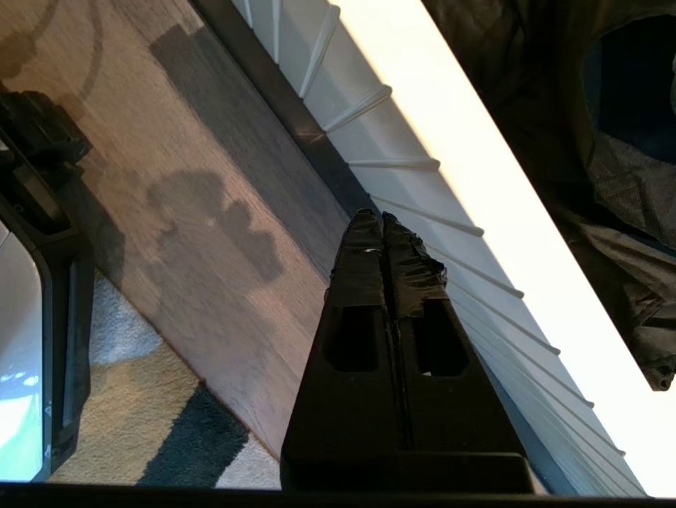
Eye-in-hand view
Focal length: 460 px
| the spot at pixel (50, 290) range from camera | 26.6 centimetres. |
| the spot at pixel (538, 288) camera distance | 12.7 centimetres. |
| range to the spot at pixel (501, 103) | 18.4 centimetres. |
| nearest pick (the spot at pixel (167, 391), the spot at pixel (613, 417)) | The spot at pixel (613, 417). |
| distance between the spot at pixel (501, 103) and the spot at pixel (50, 290) | 26.2 centimetres. |
